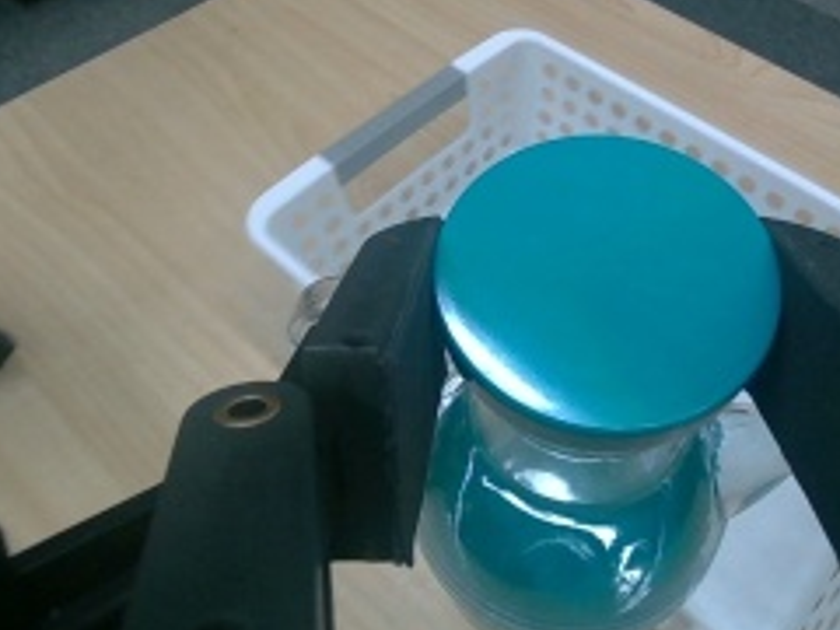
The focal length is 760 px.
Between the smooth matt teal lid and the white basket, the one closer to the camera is the smooth matt teal lid.
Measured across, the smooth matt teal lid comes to 38 millimetres.
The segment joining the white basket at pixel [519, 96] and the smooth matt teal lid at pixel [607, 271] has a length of 320 millimetres.
